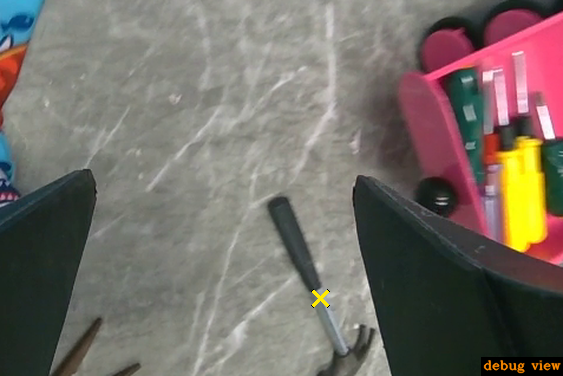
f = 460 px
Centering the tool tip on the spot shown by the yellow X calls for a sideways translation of 7.0 centimeters right.
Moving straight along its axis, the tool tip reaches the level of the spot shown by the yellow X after 5.3 centimeters.
